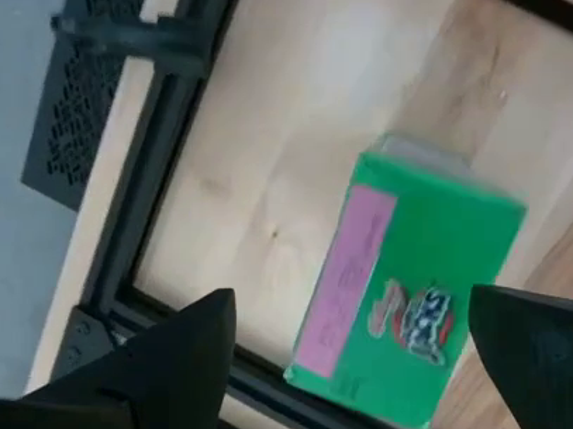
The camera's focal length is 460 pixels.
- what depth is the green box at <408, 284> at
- 13.7 centimetres
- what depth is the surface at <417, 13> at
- 23.7 centimetres
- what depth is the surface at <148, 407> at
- 6.2 centimetres
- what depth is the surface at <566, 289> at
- 23.7 centimetres
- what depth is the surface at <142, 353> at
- 7.2 centimetres
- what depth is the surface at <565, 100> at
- 22.4 centimetres
